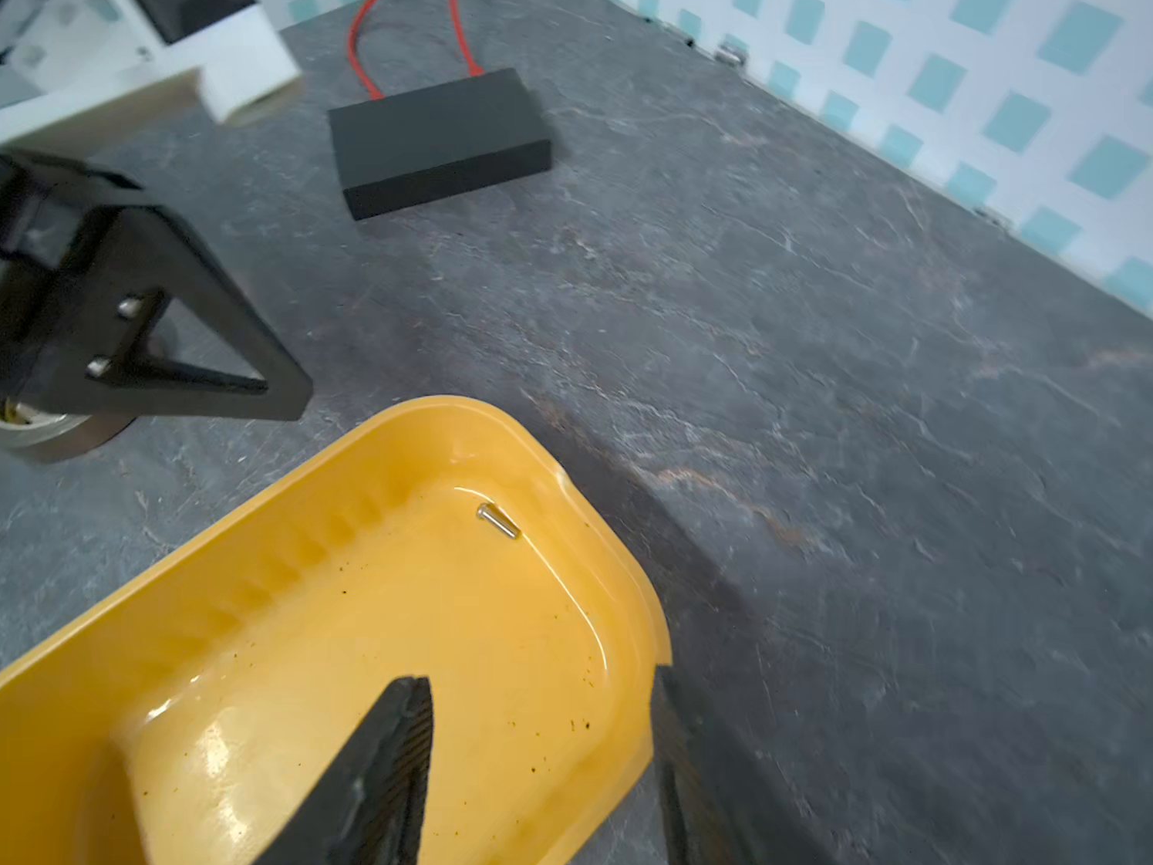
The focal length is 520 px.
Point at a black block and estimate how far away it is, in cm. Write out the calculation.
Pixel: (432, 143)
Edges: (338, 166), (541, 115)
Apparent span = √((541 - 338)² + (166 - 115)²) = 209 px
Physical span ≈ 15.9 cm
Distance = focal length · physical span / apparent span = 520 · 15.9 / 209 = 39.6 cm
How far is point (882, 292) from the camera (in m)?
0.342
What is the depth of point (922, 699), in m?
0.229
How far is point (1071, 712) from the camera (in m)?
0.225
